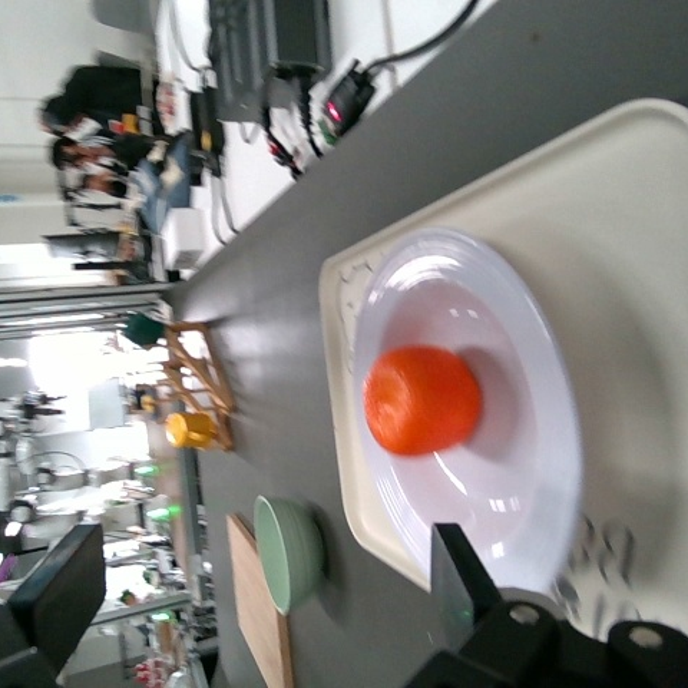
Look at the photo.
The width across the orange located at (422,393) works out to 7cm.
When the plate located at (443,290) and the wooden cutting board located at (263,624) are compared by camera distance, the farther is the wooden cutting board.
